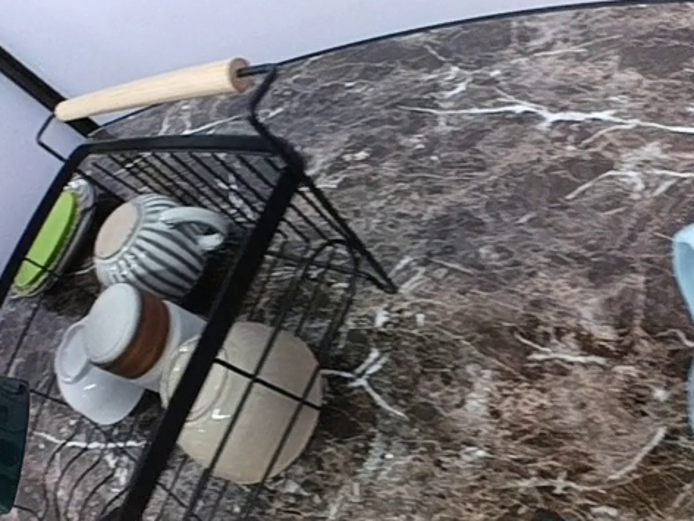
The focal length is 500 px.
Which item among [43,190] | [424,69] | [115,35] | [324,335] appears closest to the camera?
[324,335]

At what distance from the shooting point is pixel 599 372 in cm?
26.7

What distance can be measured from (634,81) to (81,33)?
74.5 cm

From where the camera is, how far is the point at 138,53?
68.4 cm

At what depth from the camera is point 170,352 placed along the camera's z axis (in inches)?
13.78

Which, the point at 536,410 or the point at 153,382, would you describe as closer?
the point at 536,410

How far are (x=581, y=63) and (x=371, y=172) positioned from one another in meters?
0.210

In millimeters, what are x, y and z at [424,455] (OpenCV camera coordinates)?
(49, 121, 296)

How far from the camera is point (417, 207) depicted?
0.391 m

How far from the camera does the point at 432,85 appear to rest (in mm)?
451

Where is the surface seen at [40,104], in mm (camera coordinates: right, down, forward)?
(-589, -309, 820)

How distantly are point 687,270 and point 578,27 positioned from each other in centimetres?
29.4

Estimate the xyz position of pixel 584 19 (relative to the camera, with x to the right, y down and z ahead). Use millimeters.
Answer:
(222, -227, 400)

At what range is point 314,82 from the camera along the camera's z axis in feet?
1.794

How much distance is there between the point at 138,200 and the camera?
418 mm

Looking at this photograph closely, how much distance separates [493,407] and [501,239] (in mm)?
118

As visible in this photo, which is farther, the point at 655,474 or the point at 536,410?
the point at 536,410

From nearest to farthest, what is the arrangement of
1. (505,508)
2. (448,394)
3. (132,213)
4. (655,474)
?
1. (655,474)
2. (505,508)
3. (448,394)
4. (132,213)

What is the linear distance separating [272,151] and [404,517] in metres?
0.229

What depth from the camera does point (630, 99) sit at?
1.116 feet

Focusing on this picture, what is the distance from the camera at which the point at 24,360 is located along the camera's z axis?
1.987ft

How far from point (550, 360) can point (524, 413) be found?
36 mm

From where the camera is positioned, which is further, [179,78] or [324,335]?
[324,335]
